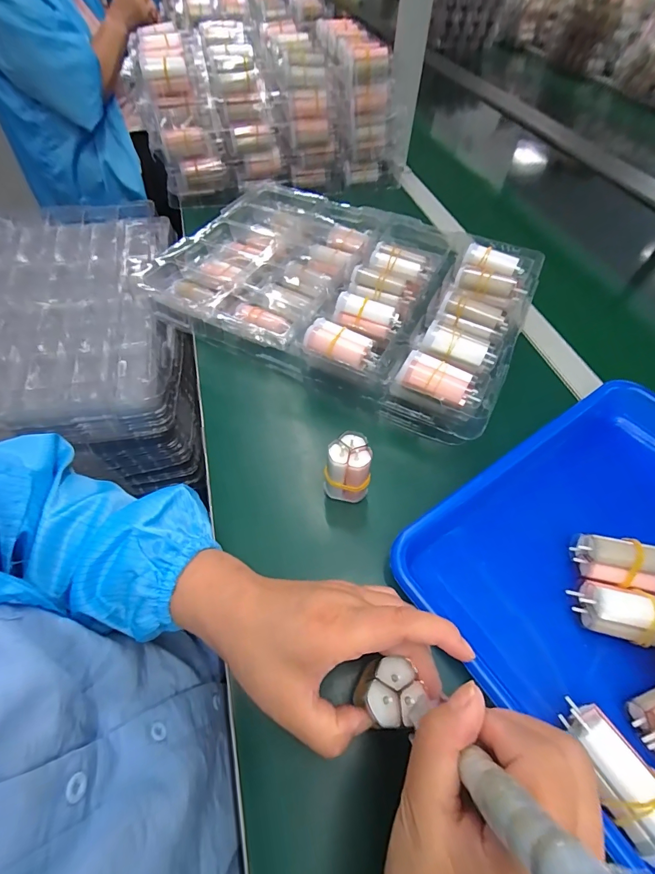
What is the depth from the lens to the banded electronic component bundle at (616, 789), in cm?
22.0
